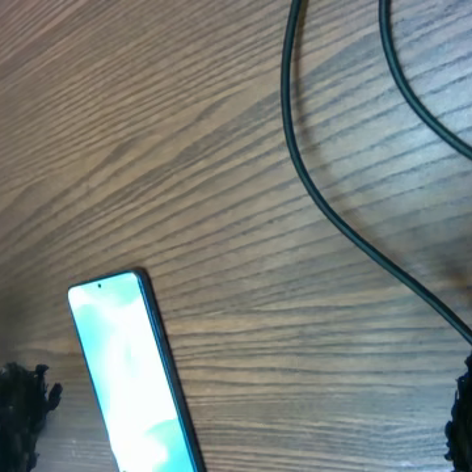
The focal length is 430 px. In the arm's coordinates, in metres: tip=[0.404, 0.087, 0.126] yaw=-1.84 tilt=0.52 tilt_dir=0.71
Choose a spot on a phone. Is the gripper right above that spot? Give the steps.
Phone: at (118, 323)
Going straight down, the gripper lands at: (368, 267)
Offset right in the picture ≈ -0.162 m
Offset up in the picture ≈ -0.054 m
Picture right, in the arm's axes = (cos(yaw), sin(yaw)) = (cos(-1.84), sin(-1.84)) = (-0.266, -0.964)
Picture up, in the arm's axes = (-sin(yaw), cos(yaw)) = (0.964, -0.266)
Move = offset right * picture right + offset up * picture up = -0.162 * (-0.266, -0.964) + (-0.054) * (0.964, -0.266) = (-0.009, 0.171) m
New position = tip + move = (0.404, 0.087) + (-0.009, 0.171) = (0.395, 0.258) m
Length of the move = sqrt((-0.009)^2 + 0.171^2) = 0.171 m
Lined up (within 0.02 m)? 0.171 >= 0.02, so no
